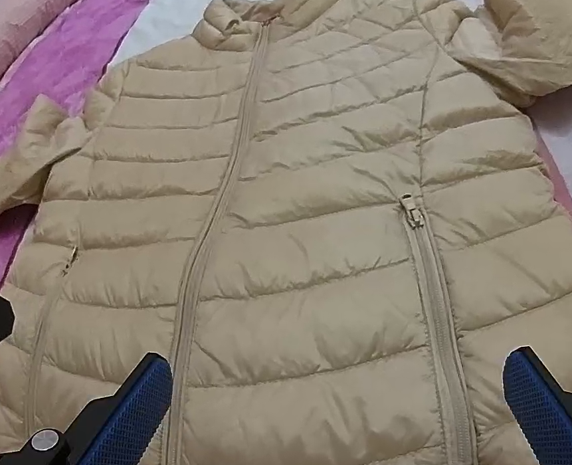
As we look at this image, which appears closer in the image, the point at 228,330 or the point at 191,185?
the point at 228,330

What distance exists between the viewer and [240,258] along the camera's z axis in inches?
8.93

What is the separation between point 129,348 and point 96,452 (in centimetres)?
15.2

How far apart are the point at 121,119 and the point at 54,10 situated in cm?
96.7

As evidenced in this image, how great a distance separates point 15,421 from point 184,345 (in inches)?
6.40

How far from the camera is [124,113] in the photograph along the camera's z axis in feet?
1.301

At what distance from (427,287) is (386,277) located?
22 mm

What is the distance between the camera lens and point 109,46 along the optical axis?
602 mm

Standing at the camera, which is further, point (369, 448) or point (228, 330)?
point (228, 330)

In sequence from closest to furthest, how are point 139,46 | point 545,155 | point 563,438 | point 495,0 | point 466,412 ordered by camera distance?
point 563,438
point 466,412
point 545,155
point 495,0
point 139,46

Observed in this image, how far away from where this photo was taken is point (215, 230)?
0.822ft

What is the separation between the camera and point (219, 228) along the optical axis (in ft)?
0.820

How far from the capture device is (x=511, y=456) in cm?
13.0

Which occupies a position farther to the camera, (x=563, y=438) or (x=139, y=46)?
(x=139, y=46)

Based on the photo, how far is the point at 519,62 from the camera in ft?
0.787

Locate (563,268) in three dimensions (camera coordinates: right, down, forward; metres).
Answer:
(0.135, 0.017, 0.164)

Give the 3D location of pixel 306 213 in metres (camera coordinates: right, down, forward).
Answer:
(0.012, -0.011, 0.238)

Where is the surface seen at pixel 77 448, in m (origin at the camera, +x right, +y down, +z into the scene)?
(-0.046, 0.045, 0.069)

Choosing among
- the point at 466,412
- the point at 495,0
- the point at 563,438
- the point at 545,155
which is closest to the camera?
the point at 563,438

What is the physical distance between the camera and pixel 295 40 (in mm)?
383

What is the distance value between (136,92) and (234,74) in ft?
0.395

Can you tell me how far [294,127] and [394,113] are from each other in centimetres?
7.4

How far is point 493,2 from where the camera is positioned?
277 mm
